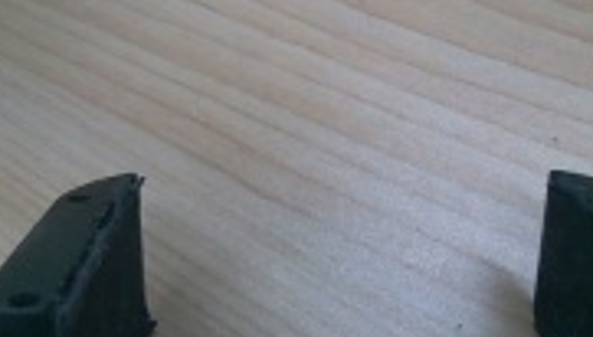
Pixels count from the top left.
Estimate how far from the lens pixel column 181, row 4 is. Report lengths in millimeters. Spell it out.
One hundred forty millimetres.
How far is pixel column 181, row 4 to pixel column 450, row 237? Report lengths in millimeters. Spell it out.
Sixty-nine millimetres.
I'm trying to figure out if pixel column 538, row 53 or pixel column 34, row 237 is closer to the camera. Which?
Pixel column 34, row 237.
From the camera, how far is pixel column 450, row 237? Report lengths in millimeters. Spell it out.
One hundred fourteen millimetres.
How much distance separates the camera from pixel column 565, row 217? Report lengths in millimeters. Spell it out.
Eighty-three millimetres.
